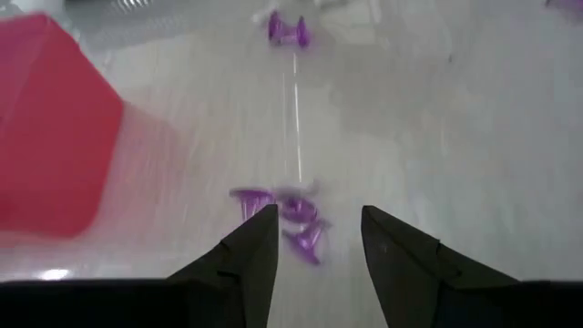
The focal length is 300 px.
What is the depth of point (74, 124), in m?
0.171
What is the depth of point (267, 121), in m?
0.185
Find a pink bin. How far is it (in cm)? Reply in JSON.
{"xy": [46, 137], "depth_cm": 15.2}
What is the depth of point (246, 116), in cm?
19.0
